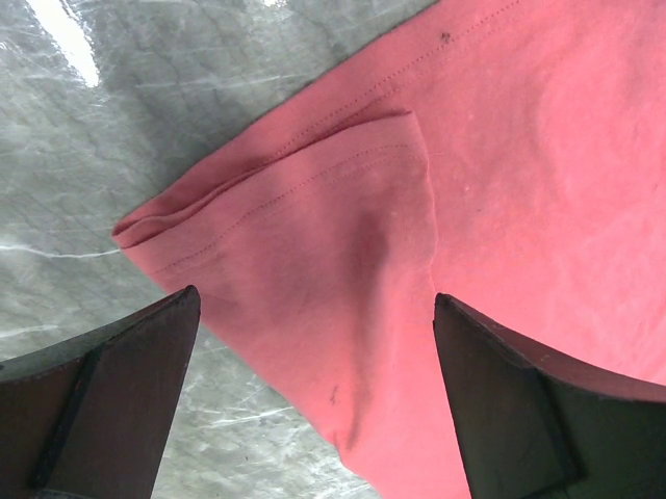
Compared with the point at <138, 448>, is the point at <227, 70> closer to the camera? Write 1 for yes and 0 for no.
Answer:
0
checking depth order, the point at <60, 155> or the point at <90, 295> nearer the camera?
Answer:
That's the point at <60, 155>.
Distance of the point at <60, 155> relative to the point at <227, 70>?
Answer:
approx 68 millimetres
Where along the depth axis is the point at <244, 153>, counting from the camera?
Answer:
The depth is 160 millimetres.
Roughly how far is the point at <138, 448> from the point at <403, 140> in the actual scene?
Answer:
Best guess: 140 millimetres.
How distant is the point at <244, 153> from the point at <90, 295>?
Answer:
It's about 95 millimetres.
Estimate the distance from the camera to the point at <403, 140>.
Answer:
168 millimetres from the camera.
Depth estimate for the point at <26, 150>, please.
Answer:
Roughly 142 millimetres from the viewpoint.
